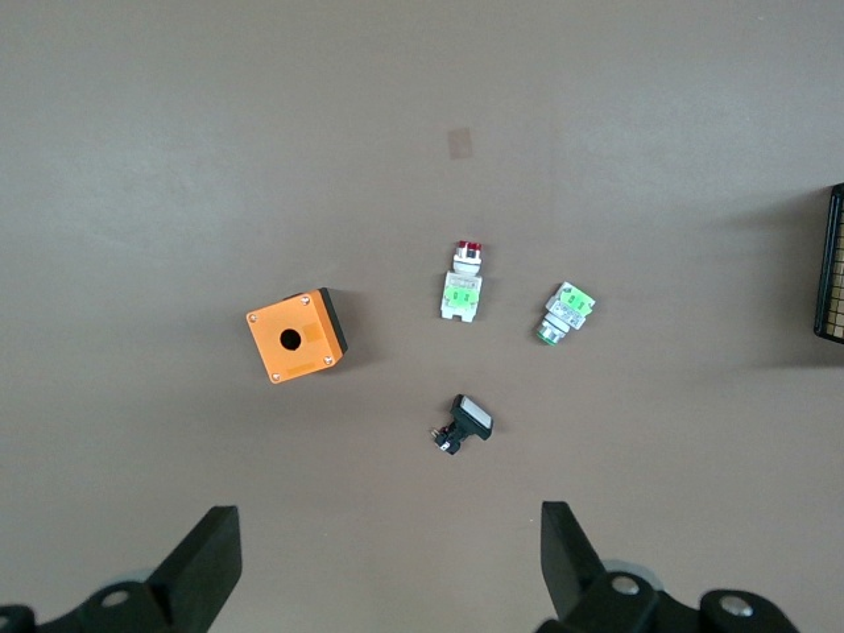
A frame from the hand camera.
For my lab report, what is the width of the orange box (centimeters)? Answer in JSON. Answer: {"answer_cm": 8.6}
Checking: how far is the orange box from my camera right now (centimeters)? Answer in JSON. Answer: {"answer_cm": 52.2}
